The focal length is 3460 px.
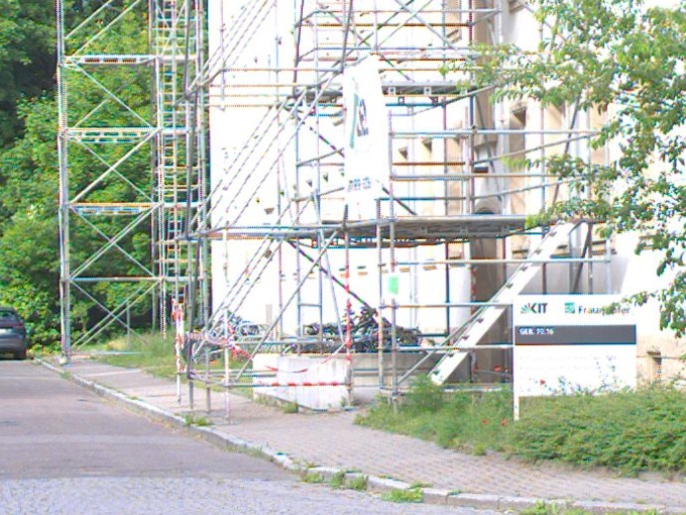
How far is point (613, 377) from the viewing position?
3462 cm

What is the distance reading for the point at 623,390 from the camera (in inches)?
1365

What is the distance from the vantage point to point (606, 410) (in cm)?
3044

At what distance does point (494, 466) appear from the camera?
3156cm

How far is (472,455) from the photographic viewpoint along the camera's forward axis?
33.3 meters

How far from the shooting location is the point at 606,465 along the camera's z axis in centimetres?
2975

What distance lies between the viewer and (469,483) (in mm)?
29756
